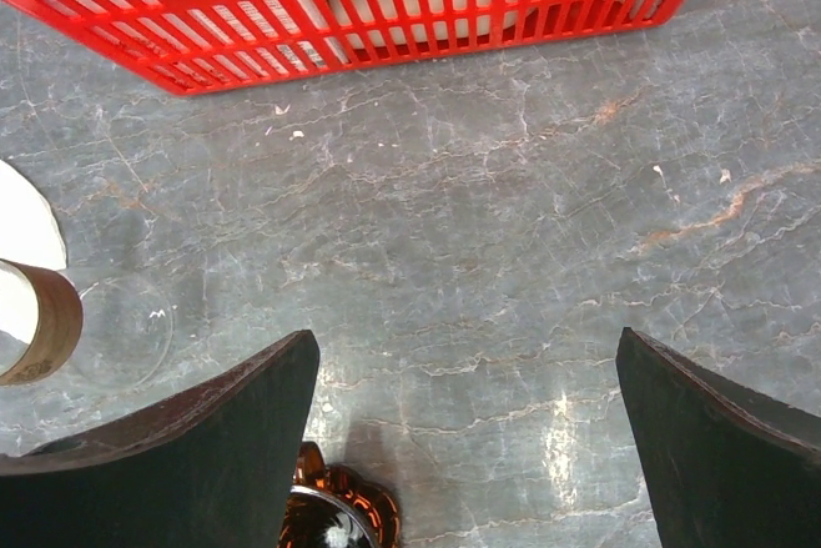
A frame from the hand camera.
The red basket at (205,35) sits 12 inches from the gripper's fingertips.
